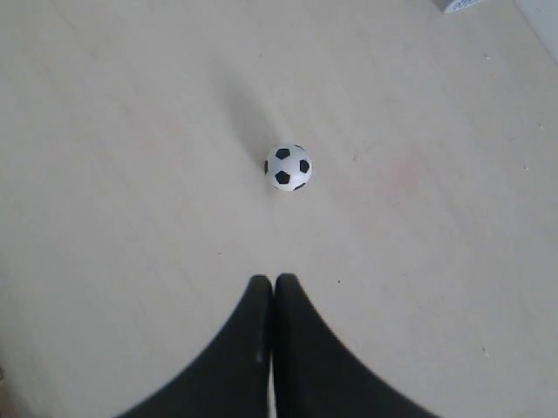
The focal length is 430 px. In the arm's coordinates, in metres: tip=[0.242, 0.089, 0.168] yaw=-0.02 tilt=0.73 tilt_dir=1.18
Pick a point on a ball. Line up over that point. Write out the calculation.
Ball: pixel (288, 168)
Going straight down, the gripper lands at: (184, 320)
Offset right in the image ≈ 0.059 m
Offset up in the image ≈ 0.104 m
Image right, in the arm's axes = (cos(yaw), sin(yaw)) = (cos(-0.02), sin(-0.02)) = (1.000, -0.020)
Image up, in the arm's axes = (-sin(yaw), cos(yaw)) = (0.020, 1.000)
Move = offset right * image right + offset up * image up = 0.059 * (1.000, -0.020) + 0.104 * (0.020, 1.000) = (0.061, 0.103) m
New position = tip + move = (0.242, 0.089) + (0.061, 0.103) = (0.303, 0.192) m
Length of the move = sqrt(0.061^2 + 0.103^2) = 0.120 m
Lined up to begin with (within 0.02 m)? 0.120 >= 0.02, so no
